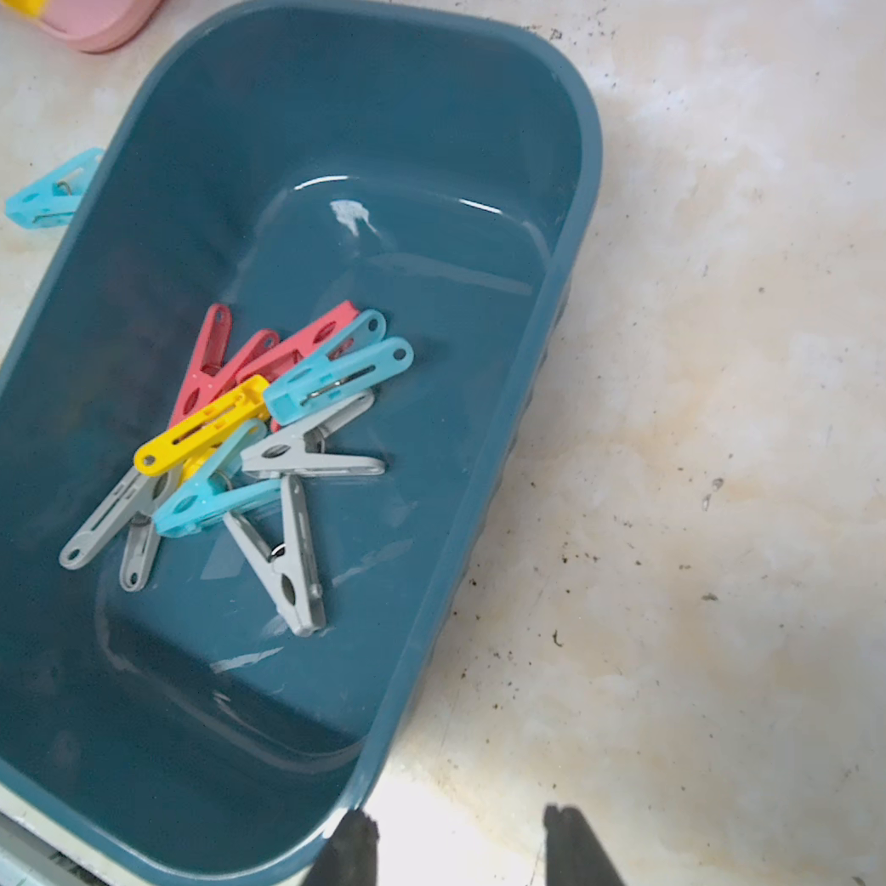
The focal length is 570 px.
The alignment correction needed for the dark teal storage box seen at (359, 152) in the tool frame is 4.8 cm left and 9.6 cm up.
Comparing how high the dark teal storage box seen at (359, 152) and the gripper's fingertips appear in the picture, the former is higher.
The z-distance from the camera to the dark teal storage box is 24.2 cm.
